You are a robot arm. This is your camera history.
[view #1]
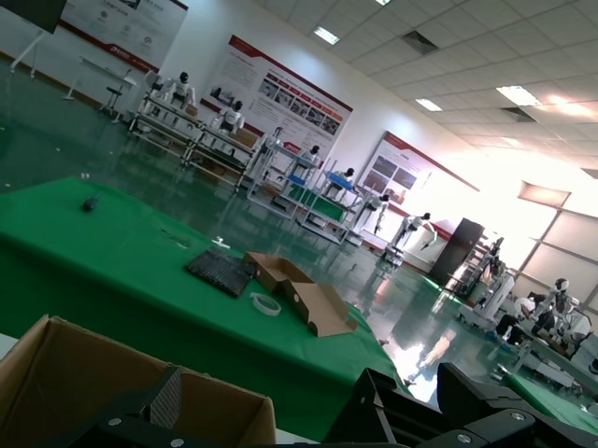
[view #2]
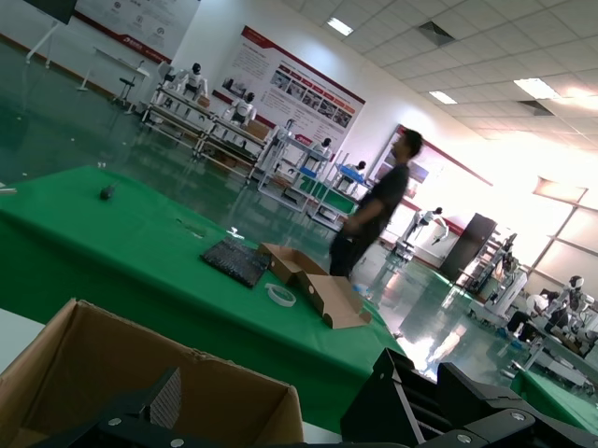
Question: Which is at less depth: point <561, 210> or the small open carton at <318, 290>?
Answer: the small open carton at <318, 290>

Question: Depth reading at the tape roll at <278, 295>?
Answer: ~1.06 metres

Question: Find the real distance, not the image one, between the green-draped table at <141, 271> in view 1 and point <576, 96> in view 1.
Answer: ~5.78 metres

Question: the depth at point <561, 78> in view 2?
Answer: ~4.77 metres

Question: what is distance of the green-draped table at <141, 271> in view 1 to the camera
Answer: ~0.89 metres

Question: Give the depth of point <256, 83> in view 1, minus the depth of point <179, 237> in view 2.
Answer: 6.37 metres

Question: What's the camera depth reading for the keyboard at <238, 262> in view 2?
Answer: ~1.11 metres

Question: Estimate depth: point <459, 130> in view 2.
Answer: ~8.00 metres

